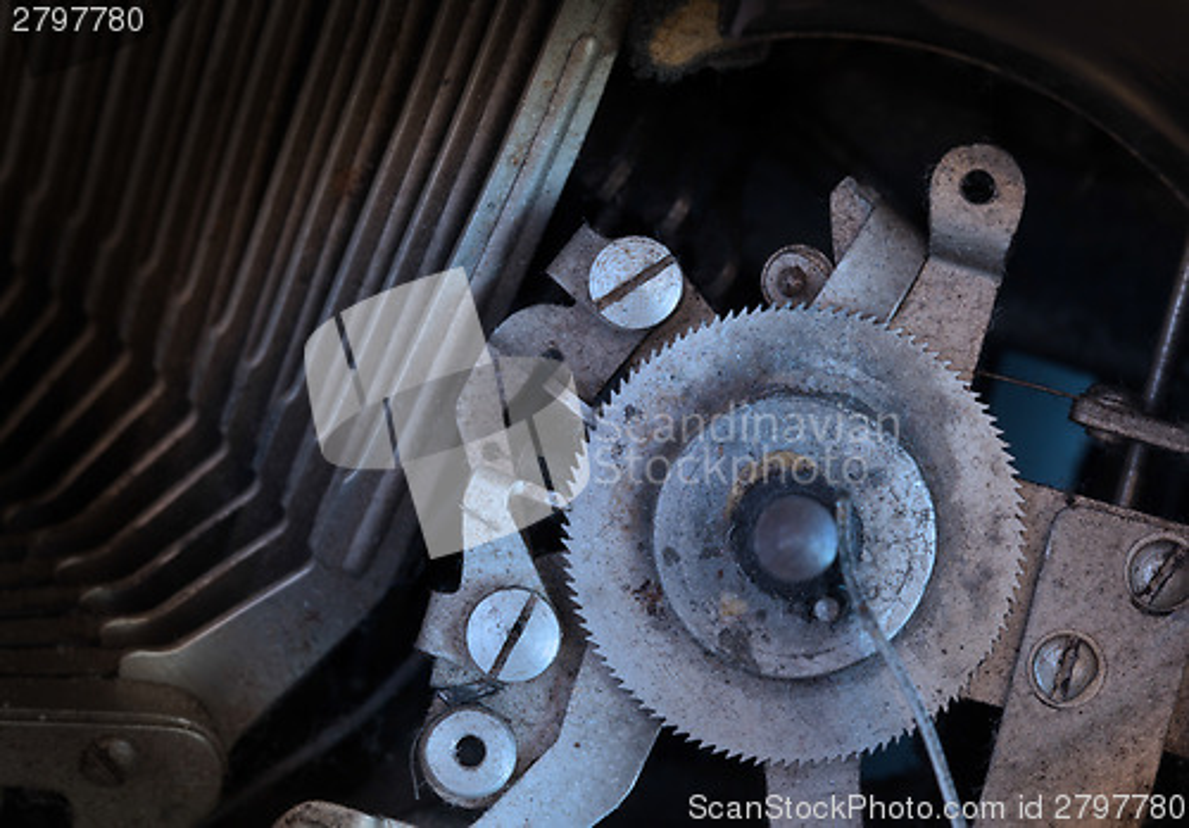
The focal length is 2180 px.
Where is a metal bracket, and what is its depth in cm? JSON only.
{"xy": [964, 253], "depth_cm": 15.7}
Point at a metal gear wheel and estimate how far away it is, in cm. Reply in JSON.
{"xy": [700, 560], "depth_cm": 15.2}
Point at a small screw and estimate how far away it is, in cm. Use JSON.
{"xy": [512, 634], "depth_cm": 15.4}
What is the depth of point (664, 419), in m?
0.154
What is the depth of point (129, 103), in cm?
18.2
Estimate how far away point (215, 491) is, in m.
0.179
